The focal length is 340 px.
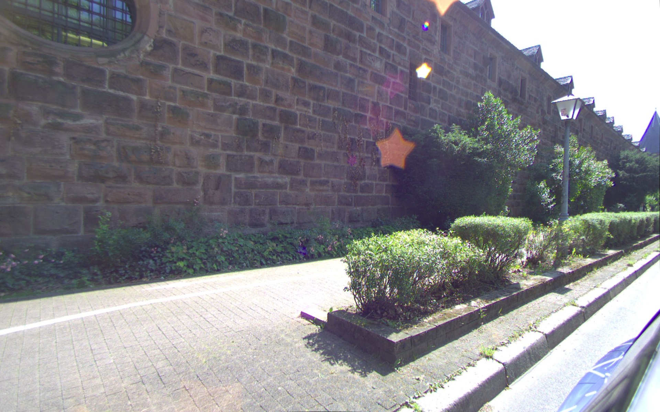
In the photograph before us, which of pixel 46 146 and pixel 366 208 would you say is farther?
pixel 366 208

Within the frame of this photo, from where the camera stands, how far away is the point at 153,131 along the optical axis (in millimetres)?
6459

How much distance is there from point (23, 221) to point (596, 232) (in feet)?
36.2

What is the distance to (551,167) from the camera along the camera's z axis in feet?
59.3

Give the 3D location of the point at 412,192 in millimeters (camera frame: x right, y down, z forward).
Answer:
(2865, -306, 11246)

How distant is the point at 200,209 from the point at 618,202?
41.2 m

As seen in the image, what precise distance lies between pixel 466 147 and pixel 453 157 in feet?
2.25

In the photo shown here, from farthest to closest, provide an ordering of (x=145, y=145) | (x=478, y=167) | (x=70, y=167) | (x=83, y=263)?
(x=478, y=167) > (x=145, y=145) > (x=70, y=167) > (x=83, y=263)

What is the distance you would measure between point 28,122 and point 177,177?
235 cm

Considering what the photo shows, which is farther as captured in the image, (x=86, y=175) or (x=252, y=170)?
(x=252, y=170)

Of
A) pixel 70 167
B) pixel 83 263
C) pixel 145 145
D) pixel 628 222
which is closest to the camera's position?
pixel 83 263

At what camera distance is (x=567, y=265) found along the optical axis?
604cm

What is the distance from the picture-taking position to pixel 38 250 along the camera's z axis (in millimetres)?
5408

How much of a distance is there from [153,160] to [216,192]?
1.38 m

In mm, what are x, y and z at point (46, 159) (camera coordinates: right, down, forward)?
(-4466, -664, 5465)

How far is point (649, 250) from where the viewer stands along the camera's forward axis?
9.58 metres

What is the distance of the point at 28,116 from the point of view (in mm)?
5308

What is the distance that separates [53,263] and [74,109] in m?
2.46

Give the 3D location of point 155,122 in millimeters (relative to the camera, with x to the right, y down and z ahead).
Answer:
(-3241, -1473, 6516)

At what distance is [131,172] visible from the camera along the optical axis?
627 cm

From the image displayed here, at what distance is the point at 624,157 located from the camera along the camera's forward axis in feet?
113

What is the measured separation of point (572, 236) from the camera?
7.06 meters

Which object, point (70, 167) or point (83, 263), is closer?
point (83, 263)
